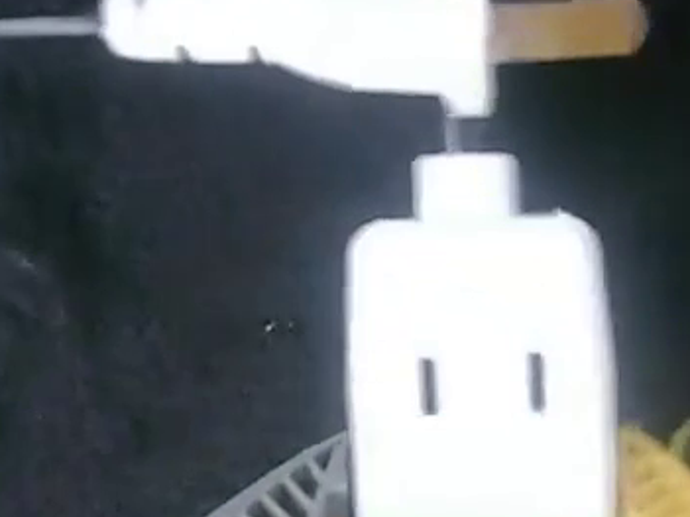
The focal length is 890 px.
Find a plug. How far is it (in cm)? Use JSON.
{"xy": [480, 341], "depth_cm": 10.9}
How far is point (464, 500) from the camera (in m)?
0.109
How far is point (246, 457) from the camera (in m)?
0.161
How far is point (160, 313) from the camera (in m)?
0.151
